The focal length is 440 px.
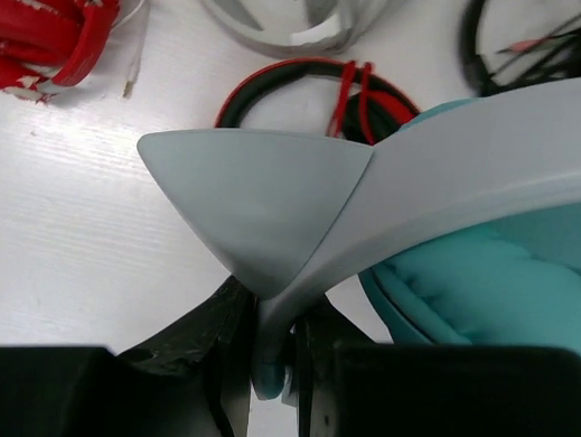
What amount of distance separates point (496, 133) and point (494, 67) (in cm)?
39.7

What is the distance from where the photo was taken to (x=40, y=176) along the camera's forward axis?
1.222 ft

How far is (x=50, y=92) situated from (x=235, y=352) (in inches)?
12.34

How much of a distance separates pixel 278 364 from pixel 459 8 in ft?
1.37

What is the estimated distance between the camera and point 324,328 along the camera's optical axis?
90mm

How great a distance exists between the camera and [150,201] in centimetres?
39.2

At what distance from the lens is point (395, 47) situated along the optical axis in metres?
0.41

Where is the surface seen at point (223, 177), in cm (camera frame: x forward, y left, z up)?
(10.3, 1.6, 0.9)

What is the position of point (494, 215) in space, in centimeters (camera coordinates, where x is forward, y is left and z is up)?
(7.6, -3.5, 0.0)

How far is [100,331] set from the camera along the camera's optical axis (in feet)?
1.31

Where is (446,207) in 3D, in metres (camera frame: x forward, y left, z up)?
(0.078, -0.028, 0.002)

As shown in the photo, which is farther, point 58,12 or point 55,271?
point 55,271

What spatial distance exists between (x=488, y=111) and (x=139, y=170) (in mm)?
350

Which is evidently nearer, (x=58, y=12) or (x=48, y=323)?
(x=58, y=12)

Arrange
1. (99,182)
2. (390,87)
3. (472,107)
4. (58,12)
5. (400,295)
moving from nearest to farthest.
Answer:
1. (472,107)
2. (400,295)
3. (58,12)
4. (390,87)
5. (99,182)

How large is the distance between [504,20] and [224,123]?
0.29 m

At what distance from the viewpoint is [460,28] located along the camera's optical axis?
1.389 feet

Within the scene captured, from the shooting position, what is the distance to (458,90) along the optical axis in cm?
43.2

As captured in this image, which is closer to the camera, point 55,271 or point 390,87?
point 390,87

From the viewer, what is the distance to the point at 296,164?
99 millimetres

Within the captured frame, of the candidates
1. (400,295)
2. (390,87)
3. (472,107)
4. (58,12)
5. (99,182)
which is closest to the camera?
(472,107)

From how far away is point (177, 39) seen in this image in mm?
378

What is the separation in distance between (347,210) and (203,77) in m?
0.33
